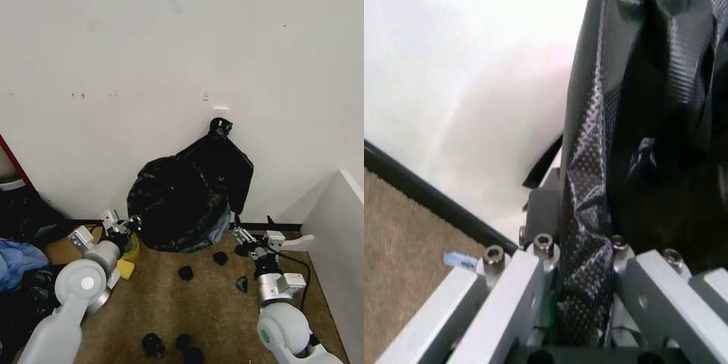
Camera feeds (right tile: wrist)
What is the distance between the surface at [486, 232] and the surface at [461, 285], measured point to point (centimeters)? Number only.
48.2
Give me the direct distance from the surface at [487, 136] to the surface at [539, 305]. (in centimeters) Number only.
33.5
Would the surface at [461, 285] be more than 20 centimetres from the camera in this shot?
No
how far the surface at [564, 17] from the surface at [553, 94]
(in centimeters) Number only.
8.0
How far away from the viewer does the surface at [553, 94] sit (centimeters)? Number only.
34.8
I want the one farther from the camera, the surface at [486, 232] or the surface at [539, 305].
surface at [486, 232]
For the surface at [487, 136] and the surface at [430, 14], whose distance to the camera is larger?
surface at [487, 136]
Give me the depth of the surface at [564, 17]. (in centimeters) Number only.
28.9
